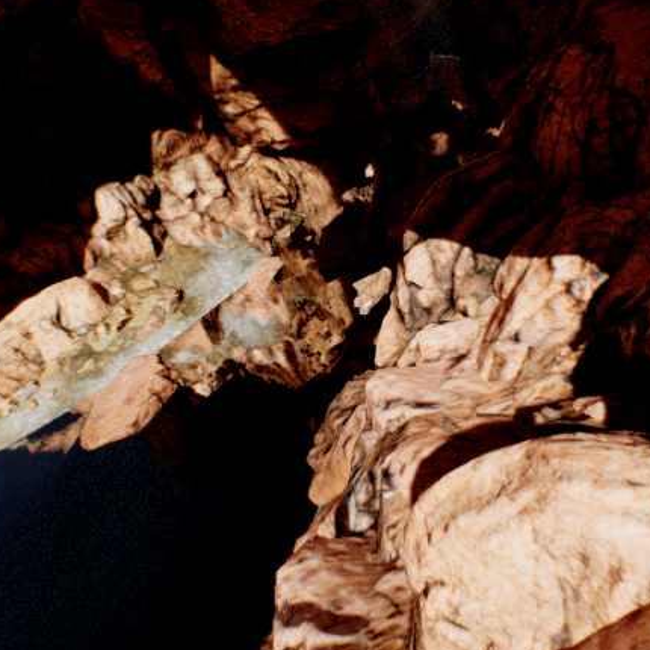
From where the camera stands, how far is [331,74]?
29.0m

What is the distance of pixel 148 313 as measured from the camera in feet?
87.5

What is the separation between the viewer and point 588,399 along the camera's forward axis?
676cm

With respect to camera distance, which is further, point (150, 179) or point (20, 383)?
point (150, 179)

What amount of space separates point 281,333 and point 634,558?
19.4m

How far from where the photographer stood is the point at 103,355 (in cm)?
2527

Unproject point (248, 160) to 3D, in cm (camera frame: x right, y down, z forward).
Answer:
(-467, -1032, 3082)

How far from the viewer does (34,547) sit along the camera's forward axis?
17.3m

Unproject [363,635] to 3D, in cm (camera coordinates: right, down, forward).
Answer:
(48, 371, 580)

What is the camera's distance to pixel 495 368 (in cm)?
944

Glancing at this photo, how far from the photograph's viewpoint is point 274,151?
32043 mm

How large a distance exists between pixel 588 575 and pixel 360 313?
1786cm

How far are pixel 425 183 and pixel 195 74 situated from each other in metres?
14.8

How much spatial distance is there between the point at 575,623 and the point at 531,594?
1.15 ft

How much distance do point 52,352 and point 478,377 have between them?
23014 millimetres

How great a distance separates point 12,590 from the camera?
1615 centimetres

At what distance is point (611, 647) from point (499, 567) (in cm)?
89

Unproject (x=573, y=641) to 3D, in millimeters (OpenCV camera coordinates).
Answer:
(1918, 2432, 3585)

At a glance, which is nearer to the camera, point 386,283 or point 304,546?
point 304,546

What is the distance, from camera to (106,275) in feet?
90.9

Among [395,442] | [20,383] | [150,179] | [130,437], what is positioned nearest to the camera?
[395,442]

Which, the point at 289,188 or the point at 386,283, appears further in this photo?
the point at 289,188

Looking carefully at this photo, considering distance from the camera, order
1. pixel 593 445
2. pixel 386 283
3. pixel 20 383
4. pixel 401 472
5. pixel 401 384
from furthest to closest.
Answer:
1. pixel 20 383
2. pixel 386 283
3. pixel 401 384
4. pixel 401 472
5. pixel 593 445
